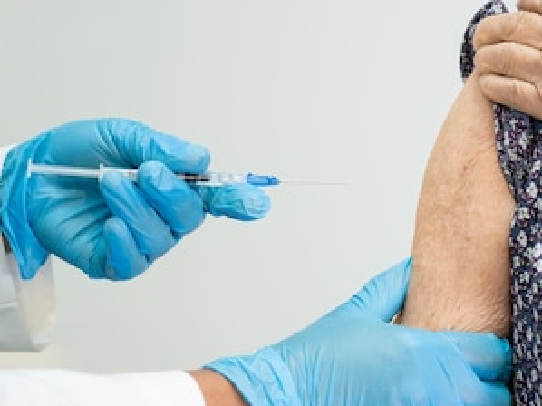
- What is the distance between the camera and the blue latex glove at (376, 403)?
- 95.1 cm
